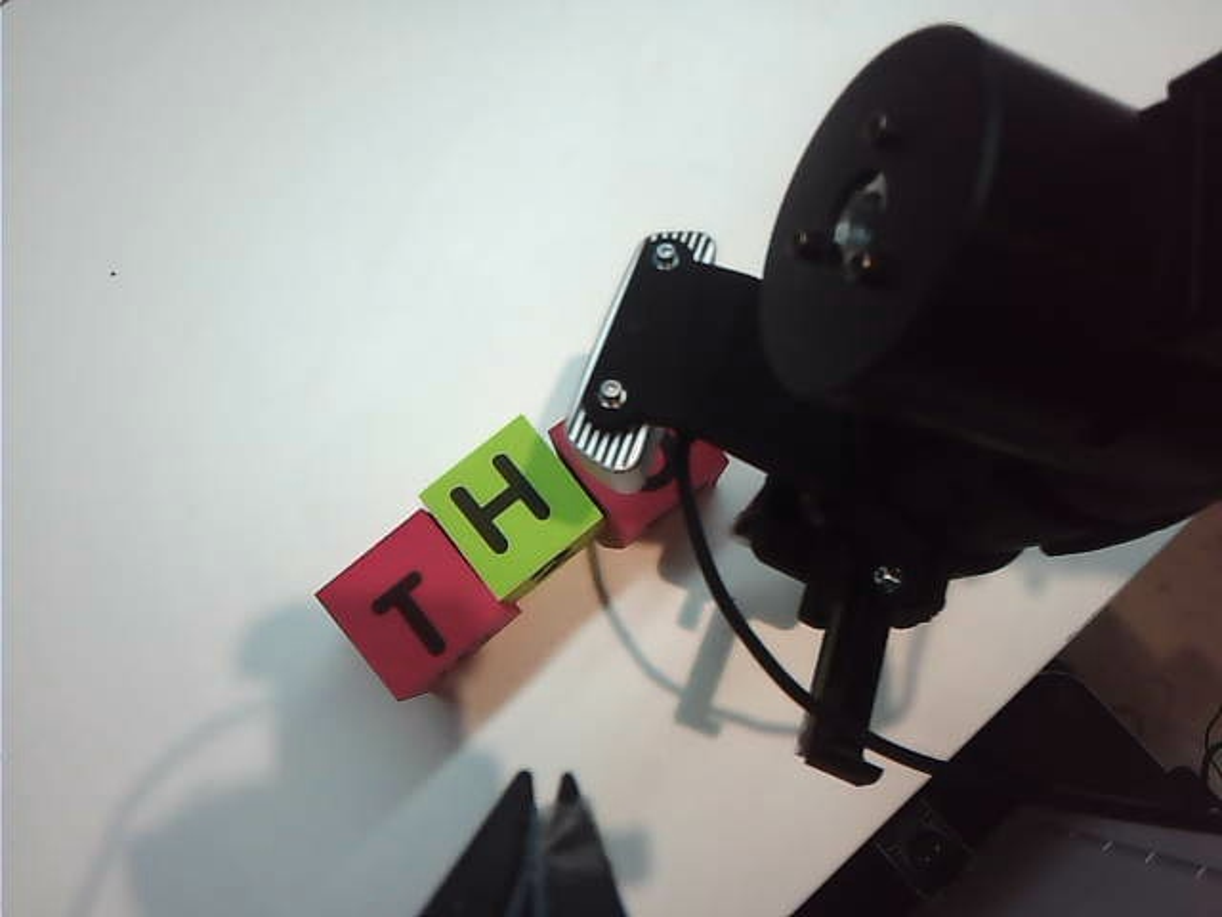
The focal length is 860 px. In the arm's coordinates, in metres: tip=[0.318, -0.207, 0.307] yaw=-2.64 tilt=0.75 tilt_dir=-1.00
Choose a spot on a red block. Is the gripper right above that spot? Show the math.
Red block: pixel (409, 602)
Going straight down, the gripper lands at: (643, 713)
Gap right in the image ≈ -0.085 m
Gap up in the image ≈ 0.040 m
Image right, in the arm's axes = (cos(yaw), sin(yaw)) = (cos(-2.64), sin(-2.64)) = (-0.877, -0.481)
Image up, in the arm's axes = (-sin(yaw), cos(yaw)) = (0.481, -0.877)
Move = gap right × image right + gap up × image up = -0.085 × (-0.877, -0.481) + 0.040 × (0.481, -0.877) = (0.094, 0.006) m
New position = tip + move = (0.318, -0.207) + (0.094, 0.006) = (0.412, -0.201) m
Length of the move = √(0.094² + 0.006²) = 0.094 m
Lined up (within 0.02 m)? 0.094 ≥ 0.02, so no
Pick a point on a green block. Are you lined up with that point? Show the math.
Green block: pixel (506, 505)
Going straight down, the gripper lands at: (643, 713)
Gap right in the image ≈ -0.050 m
Gap up in the image ≈ 0.077 m
Image right, in the arm's axes = (cos(yaw), sin(yaw)) = (cos(-2.64), sin(-2.64)) = (-0.877, -0.481)
Image up, in the arm's axes = (-sin(yaw), cos(yaw)) = (0.481, -0.877)
Move = gap right × image right + gap up × image up = -0.050 × (-0.877, -0.481) + 0.077 × (0.481, -0.877) = (0.081, -0.043) m
New position = tip + move = (0.318, -0.207) + (0.081, -0.043) = (0.399, -0.250) m
Length of the move = √(0.081² + (-0.043)²) = 0.092 m
Lined up (within 0.02 m)? 0.092 ≥ 0.02, so no
